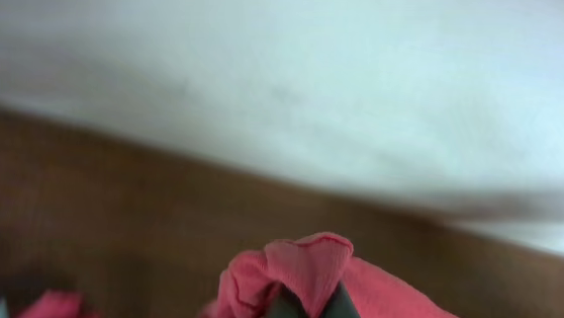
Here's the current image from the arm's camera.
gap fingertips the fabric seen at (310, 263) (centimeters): 1.2
